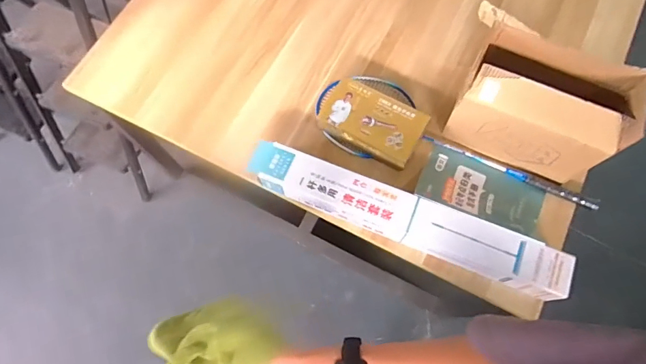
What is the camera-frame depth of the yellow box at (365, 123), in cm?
92.1
